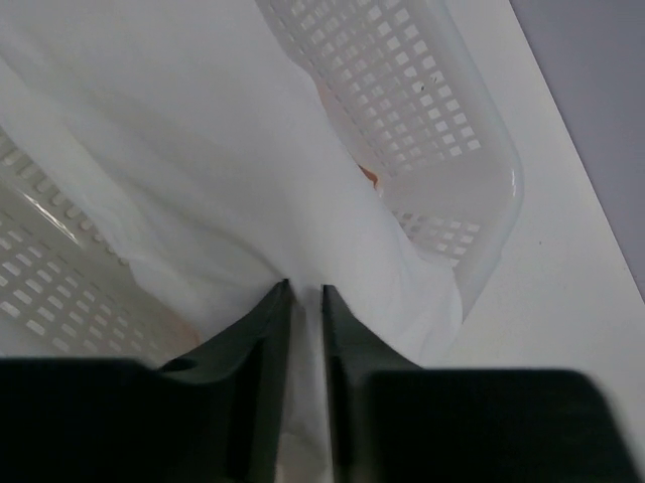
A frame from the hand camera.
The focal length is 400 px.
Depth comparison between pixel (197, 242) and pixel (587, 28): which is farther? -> Pixel (587, 28)
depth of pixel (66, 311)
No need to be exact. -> 22 centimetres
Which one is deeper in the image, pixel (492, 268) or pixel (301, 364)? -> Pixel (492, 268)
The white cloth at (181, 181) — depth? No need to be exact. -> 15 centimetres
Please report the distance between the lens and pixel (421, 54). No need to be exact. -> 24 centimetres
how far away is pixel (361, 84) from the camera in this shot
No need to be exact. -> 28 centimetres
